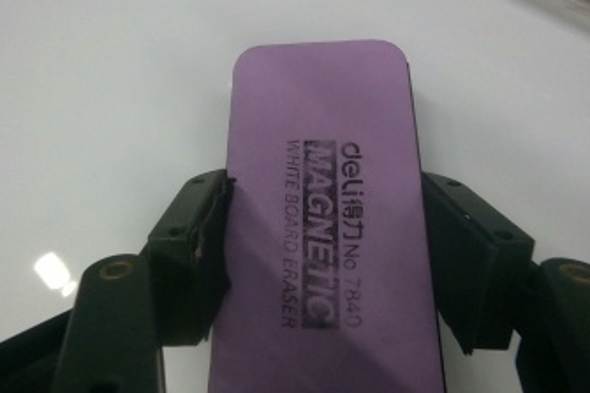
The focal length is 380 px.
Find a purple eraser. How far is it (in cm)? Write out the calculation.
Pixel: (326, 325)
Edges: (229, 216), (423, 216)
Apparent span = 423 − 229 = 194 px
Real span ≈ 4.3 cm
Depth = focal length × real span / apparent span = 380 × 4.3 / 194 = 8.4 cm
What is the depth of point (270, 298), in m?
0.082
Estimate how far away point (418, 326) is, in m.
0.077
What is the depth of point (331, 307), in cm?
8.0
